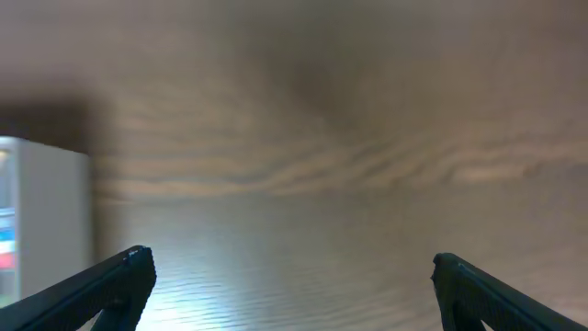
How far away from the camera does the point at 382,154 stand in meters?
0.354

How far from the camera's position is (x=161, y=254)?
0.309 m

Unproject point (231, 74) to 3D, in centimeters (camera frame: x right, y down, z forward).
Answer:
(-6.9, -10.3, 34.0)

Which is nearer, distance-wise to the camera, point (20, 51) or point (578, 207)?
point (20, 51)

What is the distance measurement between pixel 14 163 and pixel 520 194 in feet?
1.713

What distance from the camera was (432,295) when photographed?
0.344 metres

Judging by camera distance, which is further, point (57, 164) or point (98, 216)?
point (98, 216)

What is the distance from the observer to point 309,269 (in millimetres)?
328

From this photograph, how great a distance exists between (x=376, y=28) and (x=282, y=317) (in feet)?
1.176

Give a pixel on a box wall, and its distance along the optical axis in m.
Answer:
(41, 211), 0.243 m

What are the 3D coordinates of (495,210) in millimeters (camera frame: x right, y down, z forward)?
(253, 57, 367)

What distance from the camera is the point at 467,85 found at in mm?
380

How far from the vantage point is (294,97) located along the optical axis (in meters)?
0.347

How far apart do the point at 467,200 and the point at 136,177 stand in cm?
38.3

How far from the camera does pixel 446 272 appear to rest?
8.8 cm

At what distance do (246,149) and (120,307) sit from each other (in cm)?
25.7

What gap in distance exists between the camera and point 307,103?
348mm

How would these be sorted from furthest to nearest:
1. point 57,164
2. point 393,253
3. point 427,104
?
point 427,104 > point 393,253 > point 57,164
